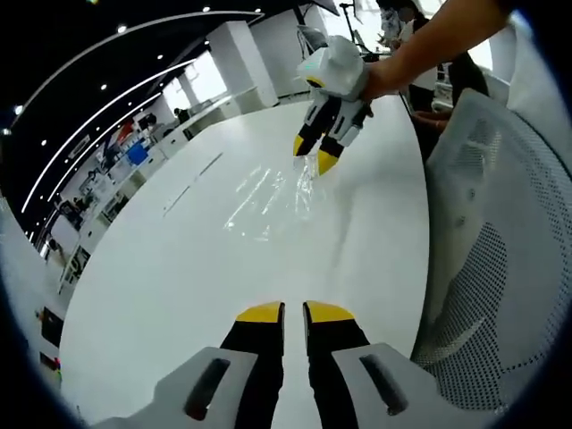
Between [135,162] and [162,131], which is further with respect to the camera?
[162,131]

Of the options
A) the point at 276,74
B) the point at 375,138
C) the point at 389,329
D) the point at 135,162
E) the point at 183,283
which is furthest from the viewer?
the point at 276,74

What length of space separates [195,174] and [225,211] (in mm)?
312

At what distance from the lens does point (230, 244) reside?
289 millimetres

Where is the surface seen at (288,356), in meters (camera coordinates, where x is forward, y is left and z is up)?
(0.154, 0.003, -0.142)

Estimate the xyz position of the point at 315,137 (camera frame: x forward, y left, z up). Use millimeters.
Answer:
(270, -37, 120)

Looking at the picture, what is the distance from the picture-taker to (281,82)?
12.659 feet

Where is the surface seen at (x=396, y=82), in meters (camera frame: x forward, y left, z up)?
(0.181, -0.144, 0.183)

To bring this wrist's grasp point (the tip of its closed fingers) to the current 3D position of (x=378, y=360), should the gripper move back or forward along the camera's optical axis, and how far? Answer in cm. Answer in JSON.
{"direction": "back", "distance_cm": 7.6}

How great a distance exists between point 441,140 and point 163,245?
0.588 meters

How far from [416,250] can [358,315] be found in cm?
10.1

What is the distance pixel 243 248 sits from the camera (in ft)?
0.896

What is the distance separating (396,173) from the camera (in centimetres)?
27.7

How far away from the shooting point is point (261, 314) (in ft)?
0.286

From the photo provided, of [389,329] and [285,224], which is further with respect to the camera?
[285,224]

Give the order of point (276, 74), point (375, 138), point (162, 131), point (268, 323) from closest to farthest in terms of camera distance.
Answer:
point (268, 323), point (375, 138), point (162, 131), point (276, 74)

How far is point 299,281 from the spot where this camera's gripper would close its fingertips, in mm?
91

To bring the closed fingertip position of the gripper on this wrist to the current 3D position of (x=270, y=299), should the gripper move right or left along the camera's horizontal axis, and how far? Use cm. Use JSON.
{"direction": "left", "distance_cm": 2.2}

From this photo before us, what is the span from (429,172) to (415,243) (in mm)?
163

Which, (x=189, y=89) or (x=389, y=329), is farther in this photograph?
(x=189, y=89)

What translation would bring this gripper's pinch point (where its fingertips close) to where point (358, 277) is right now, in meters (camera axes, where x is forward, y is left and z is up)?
(0.067, -0.076, -0.017)

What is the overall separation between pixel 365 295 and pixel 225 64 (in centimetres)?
540.4

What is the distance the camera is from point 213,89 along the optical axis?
411.0 cm

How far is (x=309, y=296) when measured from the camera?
0.639 feet

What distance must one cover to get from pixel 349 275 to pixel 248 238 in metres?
0.161

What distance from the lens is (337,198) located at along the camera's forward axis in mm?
282

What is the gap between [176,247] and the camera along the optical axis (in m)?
0.333
